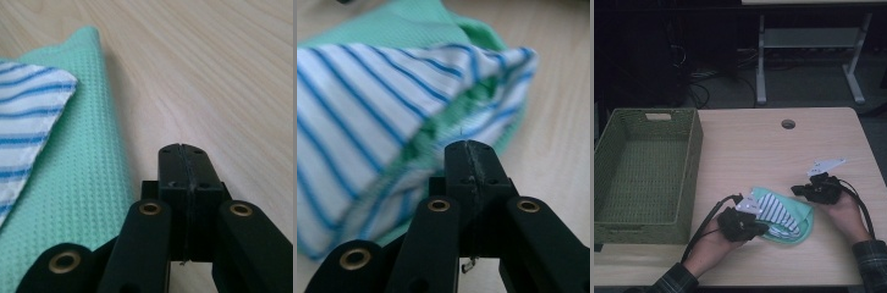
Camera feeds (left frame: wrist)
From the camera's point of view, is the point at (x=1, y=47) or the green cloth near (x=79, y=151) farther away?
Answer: That's the point at (x=1, y=47).
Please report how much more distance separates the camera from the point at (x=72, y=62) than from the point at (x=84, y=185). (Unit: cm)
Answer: The point at (x=72, y=62) sits 3.1 cm further back.
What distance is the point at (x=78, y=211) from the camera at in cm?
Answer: Roughly 10.0 cm.
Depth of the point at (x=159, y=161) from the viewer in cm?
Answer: About 8.7 cm.
